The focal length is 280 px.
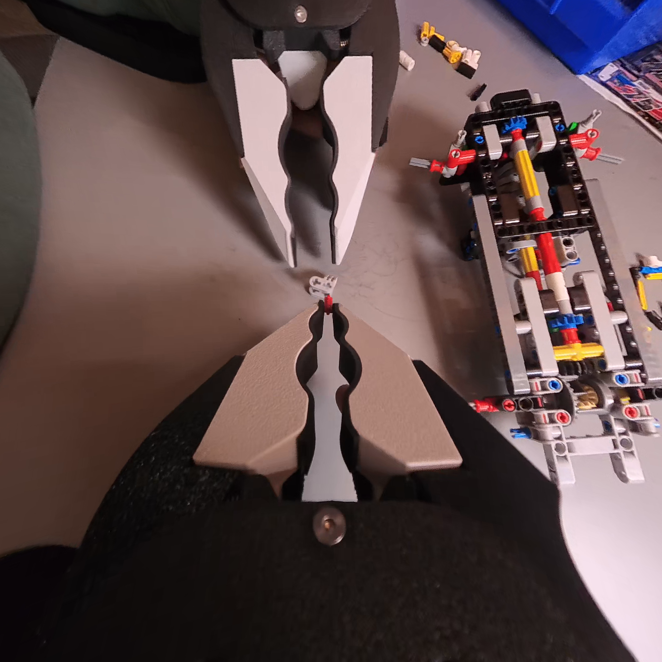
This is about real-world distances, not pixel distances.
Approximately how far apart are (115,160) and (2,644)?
0.269 metres

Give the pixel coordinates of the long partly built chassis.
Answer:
[537, 250]

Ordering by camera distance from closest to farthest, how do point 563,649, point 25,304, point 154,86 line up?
point 563,649 → point 25,304 → point 154,86

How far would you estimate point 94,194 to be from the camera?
19.4cm

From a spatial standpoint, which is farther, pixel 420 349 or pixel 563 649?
pixel 420 349

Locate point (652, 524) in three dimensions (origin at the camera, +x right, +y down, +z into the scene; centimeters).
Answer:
(19.3, 11.6, 16.7)

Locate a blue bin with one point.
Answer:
(591,28)

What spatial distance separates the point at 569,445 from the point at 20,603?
26.3 cm

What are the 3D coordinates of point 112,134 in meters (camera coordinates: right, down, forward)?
(-0.165, -0.149, 0.210)

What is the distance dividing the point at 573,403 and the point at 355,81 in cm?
19.4

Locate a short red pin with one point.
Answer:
(328, 302)

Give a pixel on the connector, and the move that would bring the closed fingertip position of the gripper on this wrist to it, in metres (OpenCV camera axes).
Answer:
(322, 283), offset (-0.006, -0.017, 0.029)

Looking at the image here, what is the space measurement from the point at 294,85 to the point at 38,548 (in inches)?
10.84

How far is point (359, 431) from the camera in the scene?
2.78 inches

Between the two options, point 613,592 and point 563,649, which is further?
point 613,592

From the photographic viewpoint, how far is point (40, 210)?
0.186m

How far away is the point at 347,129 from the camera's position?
0.479 ft

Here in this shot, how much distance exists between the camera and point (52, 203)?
189 millimetres

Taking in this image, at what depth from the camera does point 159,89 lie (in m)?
0.227

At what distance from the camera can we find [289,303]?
0.186m

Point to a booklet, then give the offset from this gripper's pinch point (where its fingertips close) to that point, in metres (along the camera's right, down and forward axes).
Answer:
(637, 82), offset (0.320, -0.245, 0.138)

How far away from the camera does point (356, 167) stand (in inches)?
6.00
